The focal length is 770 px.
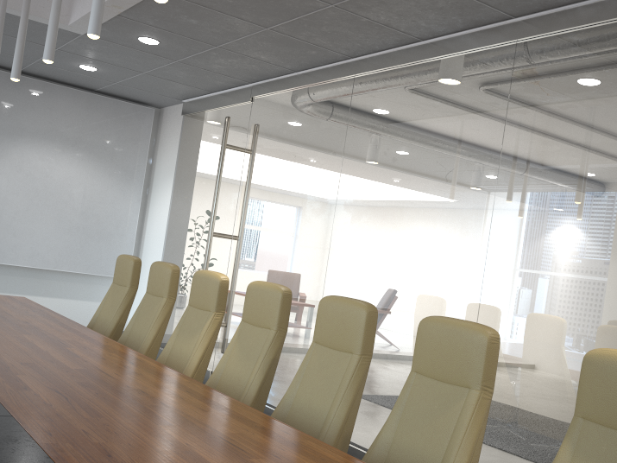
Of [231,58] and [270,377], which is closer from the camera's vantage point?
[270,377]

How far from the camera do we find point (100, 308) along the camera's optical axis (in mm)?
6589

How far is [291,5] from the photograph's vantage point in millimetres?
5988

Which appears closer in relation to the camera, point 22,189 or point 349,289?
point 349,289

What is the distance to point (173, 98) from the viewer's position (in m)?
10.5

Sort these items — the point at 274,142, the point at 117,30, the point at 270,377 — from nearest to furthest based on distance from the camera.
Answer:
the point at 270,377
the point at 117,30
the point at 274,142

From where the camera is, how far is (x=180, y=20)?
6.84 metres

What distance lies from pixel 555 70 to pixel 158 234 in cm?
686

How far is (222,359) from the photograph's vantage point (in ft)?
15.0

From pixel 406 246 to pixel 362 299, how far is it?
680 millimetres

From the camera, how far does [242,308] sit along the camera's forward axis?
8364 mm

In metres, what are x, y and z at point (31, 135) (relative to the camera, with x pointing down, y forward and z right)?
(-1.26, 10.29, -3.64)

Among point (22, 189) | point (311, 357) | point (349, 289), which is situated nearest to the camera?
point (311, 357)

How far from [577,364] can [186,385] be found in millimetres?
2469

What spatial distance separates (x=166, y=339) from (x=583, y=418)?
7.91m

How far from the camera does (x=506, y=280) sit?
17.2ft

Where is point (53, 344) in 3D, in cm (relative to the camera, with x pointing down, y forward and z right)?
(63, 432, -142)

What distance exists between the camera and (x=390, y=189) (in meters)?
6.48

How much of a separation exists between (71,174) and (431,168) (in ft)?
20.3

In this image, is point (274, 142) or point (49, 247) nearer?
point (274, 142)

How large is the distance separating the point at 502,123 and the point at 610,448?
11.1 ft

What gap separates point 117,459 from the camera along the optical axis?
7.33 ft

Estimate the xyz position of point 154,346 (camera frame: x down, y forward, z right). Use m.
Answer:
(0.83, 5.54, -1.11)
